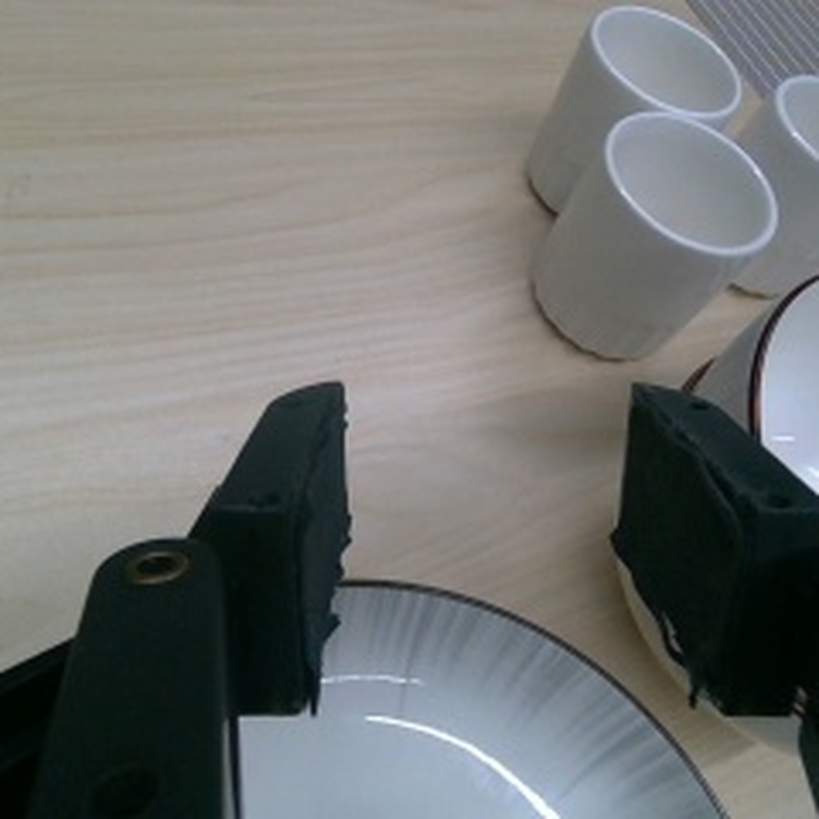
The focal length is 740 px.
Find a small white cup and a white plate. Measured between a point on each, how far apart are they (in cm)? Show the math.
Small white cup: pixel (650, 66), depth ~ 29.7 cm
White plate: pixel (472, 725), depth ~ 18.6 cm
Difference across the image ~ 23.2 cm
Depth difference = 29.7 - 18.6 = 11.1 cm
Distance = sqrt(difference across the image**2 + depth difference**2) = sqrt(23.2**2 + 11.1**2) = 25.7 cm
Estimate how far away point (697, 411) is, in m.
0.096
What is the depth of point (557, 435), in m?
0.259
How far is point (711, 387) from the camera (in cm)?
18.0
